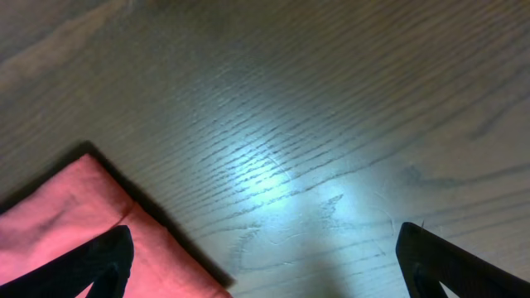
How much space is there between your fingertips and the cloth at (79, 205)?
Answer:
19.1cm.
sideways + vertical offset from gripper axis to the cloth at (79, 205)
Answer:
14.8cm left, 6.1cm down.
